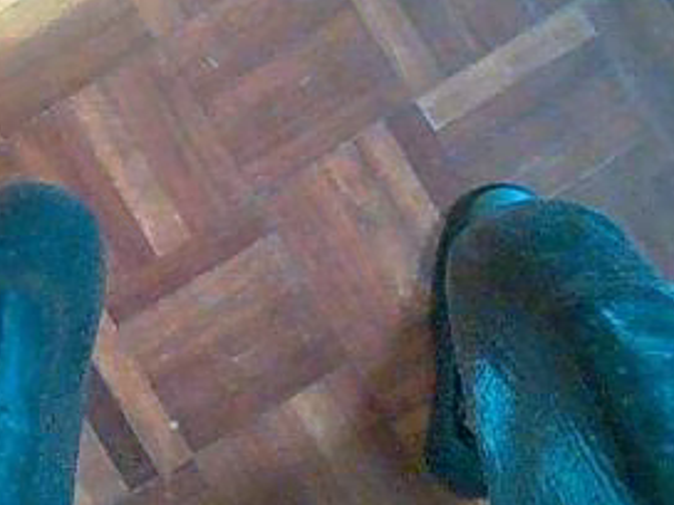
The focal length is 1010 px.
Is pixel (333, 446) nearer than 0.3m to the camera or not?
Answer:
No
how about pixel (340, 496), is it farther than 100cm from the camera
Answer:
No
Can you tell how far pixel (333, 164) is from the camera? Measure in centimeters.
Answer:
I'd say 67.7cm.
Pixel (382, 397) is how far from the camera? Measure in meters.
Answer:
I'd estimate 0.685m.
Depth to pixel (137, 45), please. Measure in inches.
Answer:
Looks like 26.3in.
